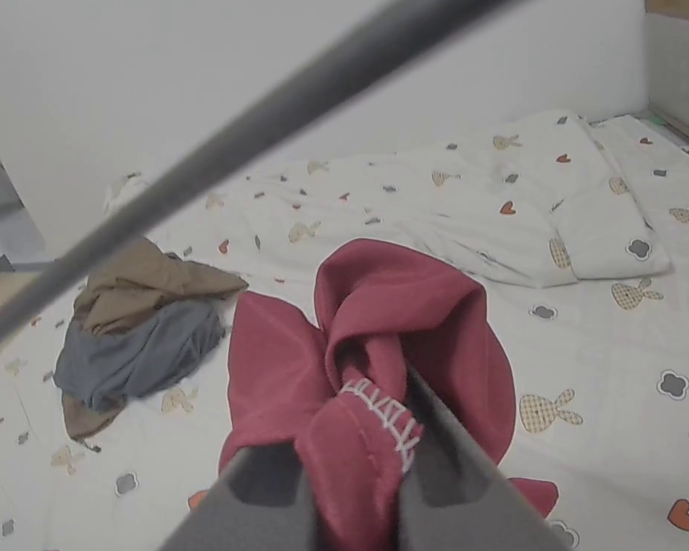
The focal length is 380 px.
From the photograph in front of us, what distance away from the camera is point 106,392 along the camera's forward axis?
67.8 cm

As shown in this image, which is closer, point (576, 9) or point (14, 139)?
point (576, 9)

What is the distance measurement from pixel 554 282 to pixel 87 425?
0.900 meters

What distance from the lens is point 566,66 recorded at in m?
0.940

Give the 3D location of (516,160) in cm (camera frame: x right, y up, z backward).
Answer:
(46.2, 29.0, -93.7)

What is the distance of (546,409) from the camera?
1.623 feet

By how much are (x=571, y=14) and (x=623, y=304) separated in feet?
2.876

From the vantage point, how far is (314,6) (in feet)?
3.102

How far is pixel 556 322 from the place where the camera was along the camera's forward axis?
0.588 m

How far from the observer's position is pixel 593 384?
1.613ft

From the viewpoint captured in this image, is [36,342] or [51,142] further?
[51,142]

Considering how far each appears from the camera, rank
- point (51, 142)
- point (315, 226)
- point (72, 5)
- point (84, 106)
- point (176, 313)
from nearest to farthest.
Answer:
point (176, 313), point (315, 226), point (72, 5), point (84, 106), point (51, 142)

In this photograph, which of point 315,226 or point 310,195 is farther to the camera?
point 310,195

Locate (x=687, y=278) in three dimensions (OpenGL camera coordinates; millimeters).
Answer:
(583, -45, -532)

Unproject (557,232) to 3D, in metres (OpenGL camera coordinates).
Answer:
(0.397, 0.063, -0.661)

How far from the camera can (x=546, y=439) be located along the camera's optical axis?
0.465 metres

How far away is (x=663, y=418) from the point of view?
41.1cm

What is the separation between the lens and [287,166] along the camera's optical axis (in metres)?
1.283

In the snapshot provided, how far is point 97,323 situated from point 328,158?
86.1cm

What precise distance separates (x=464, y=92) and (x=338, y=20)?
1.468 feet

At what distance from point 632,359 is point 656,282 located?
173 millimetres

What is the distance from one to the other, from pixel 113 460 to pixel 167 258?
42.9 cm

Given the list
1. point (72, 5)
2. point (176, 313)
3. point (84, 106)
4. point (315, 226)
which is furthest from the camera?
point (84, 106)
